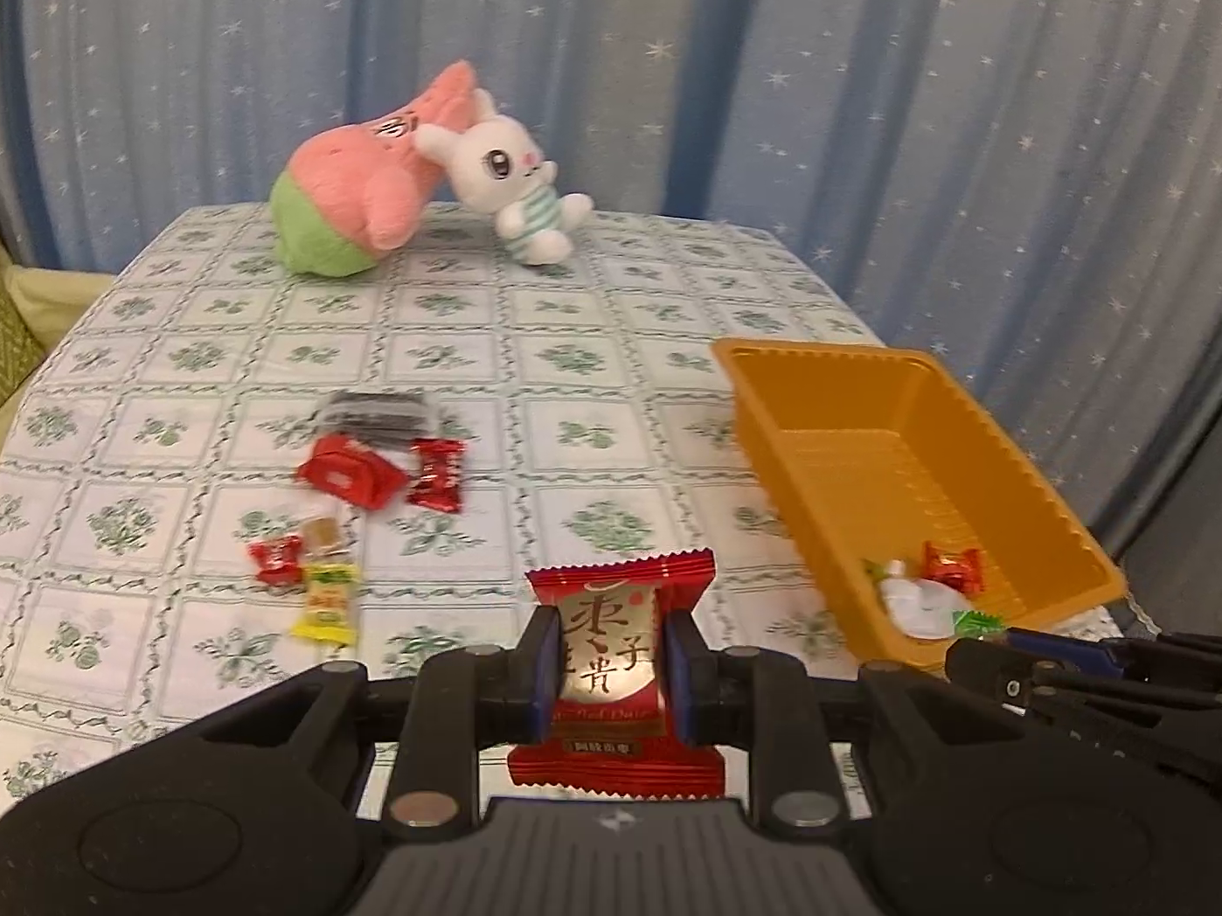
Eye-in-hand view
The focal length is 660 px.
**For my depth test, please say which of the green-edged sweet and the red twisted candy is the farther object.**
red twisted candy

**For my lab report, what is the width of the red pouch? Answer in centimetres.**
3.5

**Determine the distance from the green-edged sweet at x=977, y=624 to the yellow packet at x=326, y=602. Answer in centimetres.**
28.9

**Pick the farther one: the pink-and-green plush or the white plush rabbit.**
white plush rabbit

